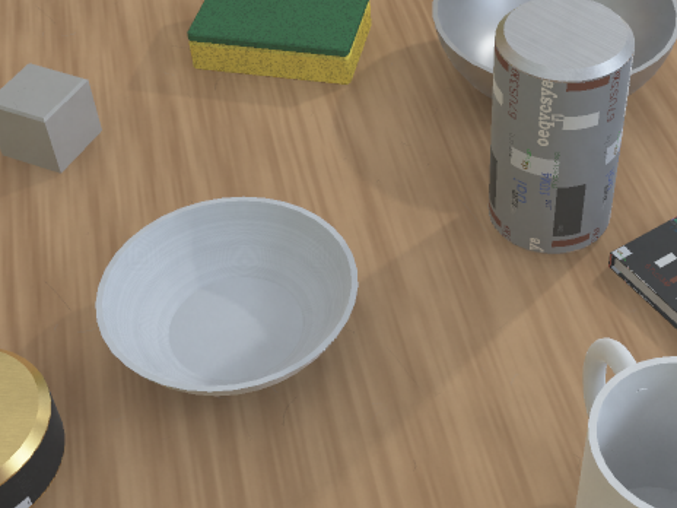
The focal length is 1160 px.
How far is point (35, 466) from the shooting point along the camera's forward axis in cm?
50.9

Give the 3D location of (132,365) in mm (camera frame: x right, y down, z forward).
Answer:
(-91, 50, 529)

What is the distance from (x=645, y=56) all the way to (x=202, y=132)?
0.269 metres

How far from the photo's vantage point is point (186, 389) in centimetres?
51.8

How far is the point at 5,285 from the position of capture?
0.615 meters

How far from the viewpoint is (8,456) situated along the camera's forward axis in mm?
499

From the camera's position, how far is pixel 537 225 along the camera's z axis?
23.06 inches

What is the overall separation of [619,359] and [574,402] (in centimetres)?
8.9

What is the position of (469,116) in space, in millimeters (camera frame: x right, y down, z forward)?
(78, -82, 686)

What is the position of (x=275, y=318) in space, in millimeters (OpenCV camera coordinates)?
(-31, 32, 581)

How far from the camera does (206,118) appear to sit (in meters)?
0.698

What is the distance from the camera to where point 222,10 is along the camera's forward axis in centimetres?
72.6

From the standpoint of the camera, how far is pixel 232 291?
23.47 inches

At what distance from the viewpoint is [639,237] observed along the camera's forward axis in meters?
0.593

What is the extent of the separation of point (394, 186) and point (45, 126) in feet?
0.629

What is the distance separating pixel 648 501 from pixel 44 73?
405 millimetres
